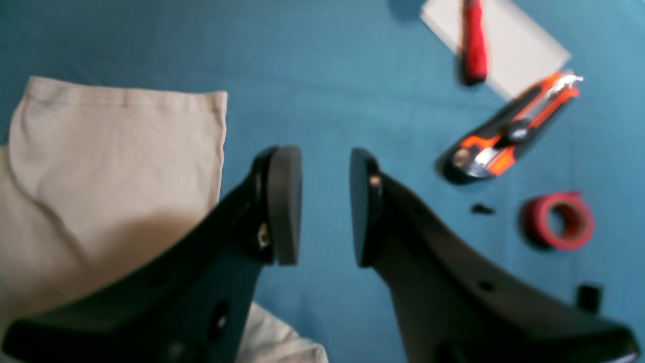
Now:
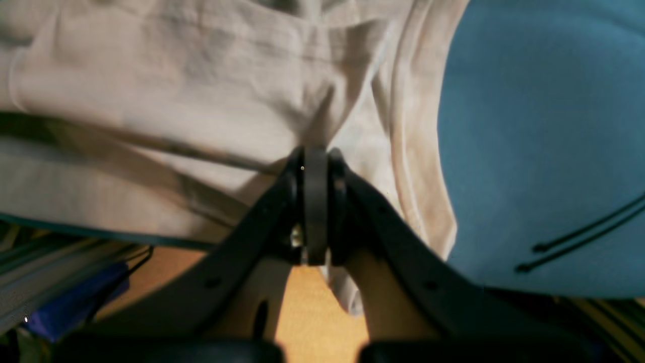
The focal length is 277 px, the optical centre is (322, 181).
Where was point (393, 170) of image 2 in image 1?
out of view
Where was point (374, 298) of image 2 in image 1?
on the gripper
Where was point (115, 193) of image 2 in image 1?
out of view
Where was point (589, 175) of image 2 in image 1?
out of view
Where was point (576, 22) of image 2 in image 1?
out of view
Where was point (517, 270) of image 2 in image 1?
out of view
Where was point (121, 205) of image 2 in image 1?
out of view
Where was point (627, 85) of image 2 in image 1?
out of view
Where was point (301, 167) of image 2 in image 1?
on the gripper
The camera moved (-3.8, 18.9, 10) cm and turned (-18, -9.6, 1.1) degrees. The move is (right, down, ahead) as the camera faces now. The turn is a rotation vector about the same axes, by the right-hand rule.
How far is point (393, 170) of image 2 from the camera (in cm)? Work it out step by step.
Match in image 1: out of view, so can't triangulate
Depth ≈ 16.6 cm
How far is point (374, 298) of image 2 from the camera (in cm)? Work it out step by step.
Match in image 1: it moves with the camera, so can't triangulate
Depth ≈ 7.6 cm
